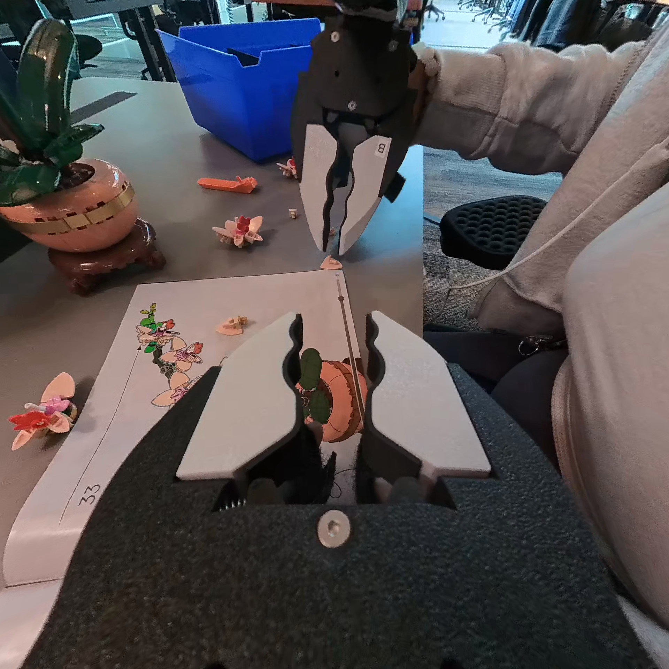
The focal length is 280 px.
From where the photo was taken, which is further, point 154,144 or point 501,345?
point 154,144

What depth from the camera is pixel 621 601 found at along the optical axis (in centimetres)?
11.9

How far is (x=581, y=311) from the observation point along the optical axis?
17.9cm

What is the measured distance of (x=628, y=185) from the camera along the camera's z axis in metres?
0.192

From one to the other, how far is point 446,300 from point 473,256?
2.932 feet

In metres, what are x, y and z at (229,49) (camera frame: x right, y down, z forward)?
(-0.156, -0.422, 0.416)

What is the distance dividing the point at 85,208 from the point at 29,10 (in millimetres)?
2698

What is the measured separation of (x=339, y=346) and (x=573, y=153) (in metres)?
0.291

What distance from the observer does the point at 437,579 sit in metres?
0.044

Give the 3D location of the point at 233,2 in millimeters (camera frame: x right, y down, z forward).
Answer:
(-1051, -3462, 2925)

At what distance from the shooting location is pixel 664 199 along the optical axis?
0.512ft

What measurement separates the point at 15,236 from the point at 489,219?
521 millimetres

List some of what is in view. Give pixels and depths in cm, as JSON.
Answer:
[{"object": "instruction booklet", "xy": [202, 300], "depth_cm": 23.0}, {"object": "lego flower pot", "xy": [72, 202], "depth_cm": 18.6}, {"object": "grey table", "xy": [174, 152], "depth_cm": 40.2}, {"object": "blue bin", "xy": [231, 90], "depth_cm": 31.5}]

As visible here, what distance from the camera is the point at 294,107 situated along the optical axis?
212 mm

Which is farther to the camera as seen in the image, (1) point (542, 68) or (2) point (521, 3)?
(2) point (521, 3)

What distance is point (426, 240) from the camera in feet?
4.786

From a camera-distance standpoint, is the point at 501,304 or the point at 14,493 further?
the point at 501,304

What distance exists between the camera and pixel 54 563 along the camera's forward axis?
0.128 metres
